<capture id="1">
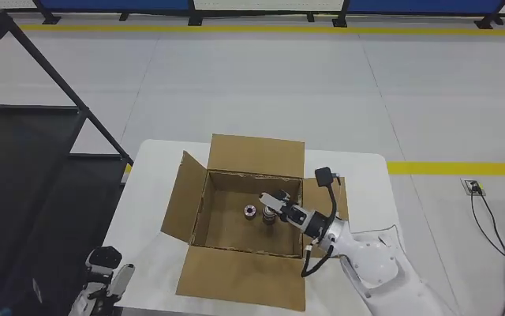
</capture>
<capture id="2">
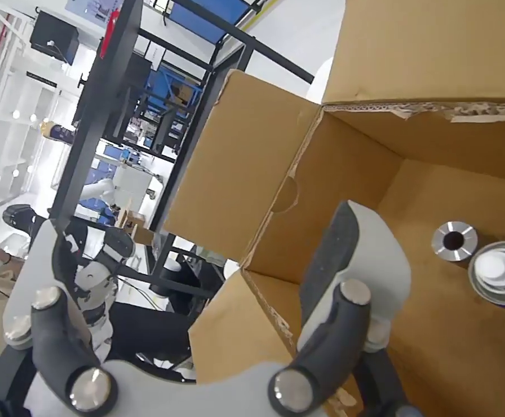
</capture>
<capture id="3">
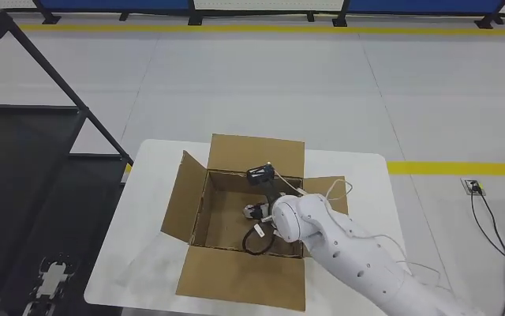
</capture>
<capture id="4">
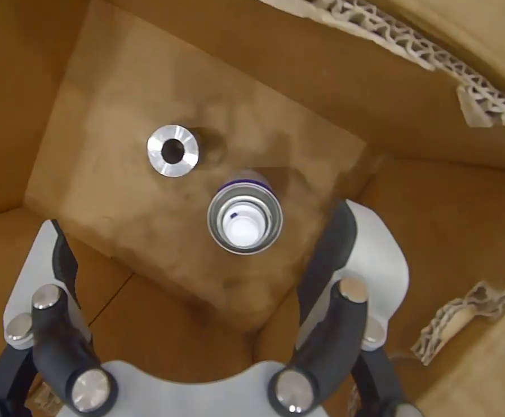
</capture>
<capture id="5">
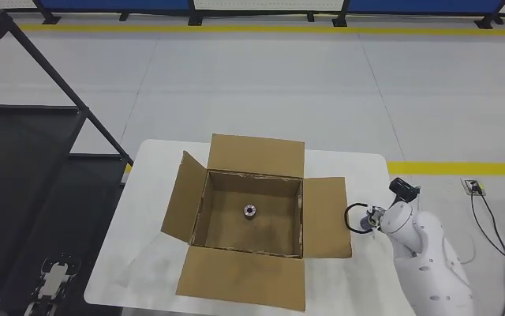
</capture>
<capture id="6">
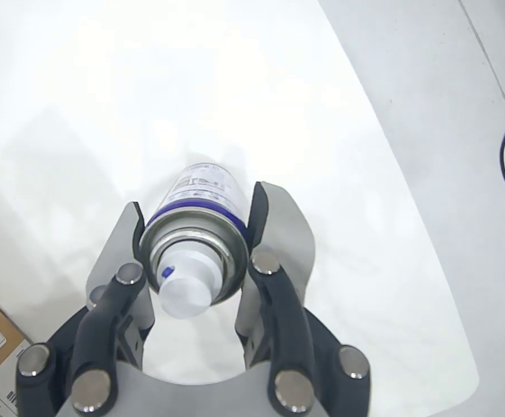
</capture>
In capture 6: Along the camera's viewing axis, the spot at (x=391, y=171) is 200 millimeters out.
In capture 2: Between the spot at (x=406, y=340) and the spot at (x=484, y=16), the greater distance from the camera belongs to the spot at (x=406, y=340).
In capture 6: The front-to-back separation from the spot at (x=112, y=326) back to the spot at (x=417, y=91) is 673 millimeters.
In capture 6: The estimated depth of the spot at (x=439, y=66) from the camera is 716 millimeters.
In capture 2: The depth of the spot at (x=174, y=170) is 1002 millimeters.
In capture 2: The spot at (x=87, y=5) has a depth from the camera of 2816 millimeters.
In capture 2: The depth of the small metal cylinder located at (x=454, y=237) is 310 millimeters.
